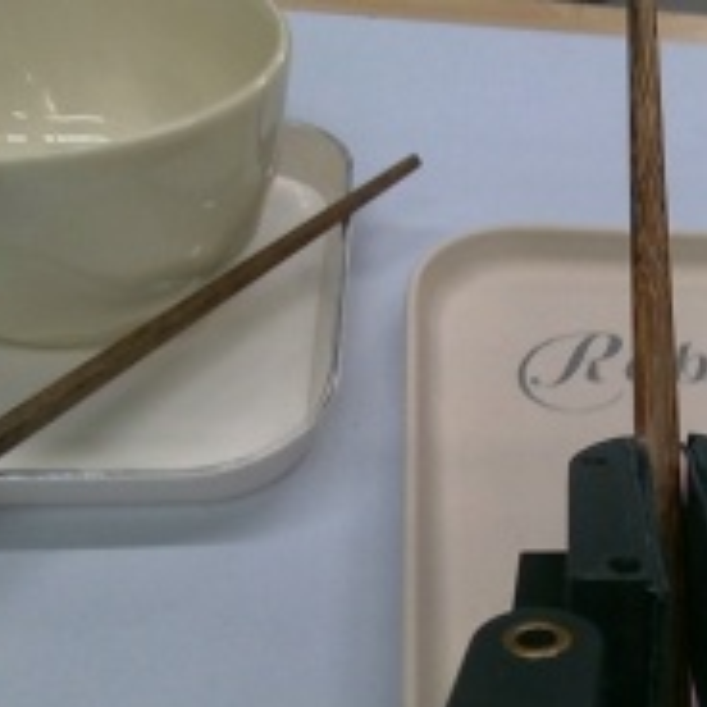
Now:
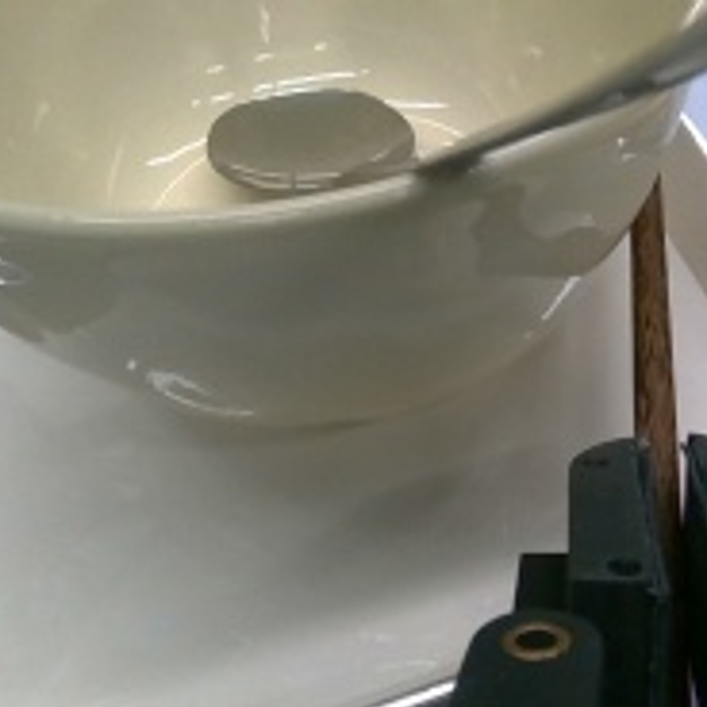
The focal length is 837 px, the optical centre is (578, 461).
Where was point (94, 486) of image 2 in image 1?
out of view
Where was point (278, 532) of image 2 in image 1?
out of view
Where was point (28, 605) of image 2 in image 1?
out of view
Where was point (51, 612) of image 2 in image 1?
out of view
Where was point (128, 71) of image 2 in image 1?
out of view
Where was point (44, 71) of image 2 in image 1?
out of view
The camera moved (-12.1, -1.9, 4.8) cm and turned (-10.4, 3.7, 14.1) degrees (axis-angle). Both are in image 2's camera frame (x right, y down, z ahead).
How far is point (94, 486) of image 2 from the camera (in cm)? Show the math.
In image 1: out of view, so can't triangulate
Depth ~ 13.5 cm
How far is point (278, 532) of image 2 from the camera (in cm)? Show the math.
In image 1: out of view, so can't triangulate
Depth ~ 13.2 cm
